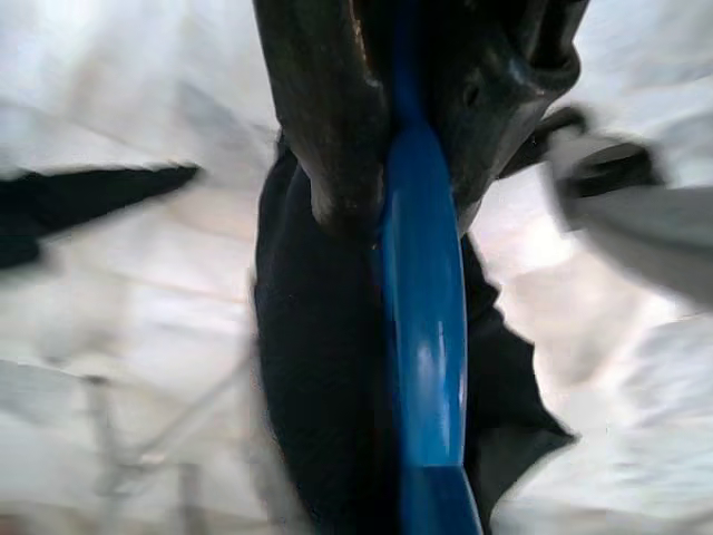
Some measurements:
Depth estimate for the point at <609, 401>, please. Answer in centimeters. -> Maybe 102.4cm.
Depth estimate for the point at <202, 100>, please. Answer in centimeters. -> Maybe 69.6cm.
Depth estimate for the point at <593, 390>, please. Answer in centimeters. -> Maybe 100.2cm.
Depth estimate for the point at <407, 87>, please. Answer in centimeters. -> Maybe 6.3cm.
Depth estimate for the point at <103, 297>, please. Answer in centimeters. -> Maybe 86.6cm.
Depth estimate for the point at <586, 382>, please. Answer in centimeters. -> Maybe 98.9cm.
